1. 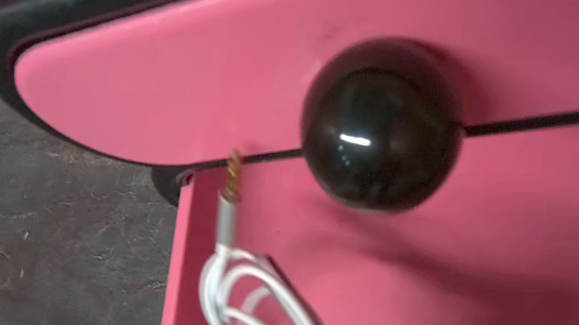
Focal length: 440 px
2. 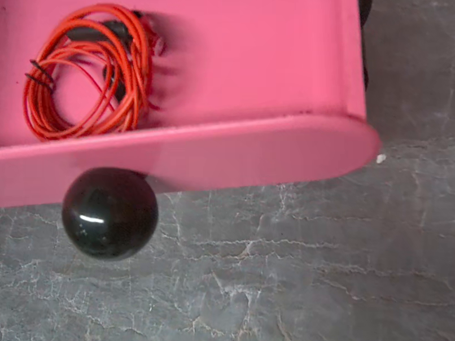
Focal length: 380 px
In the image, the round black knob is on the left.
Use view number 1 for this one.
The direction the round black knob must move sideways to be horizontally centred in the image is left.
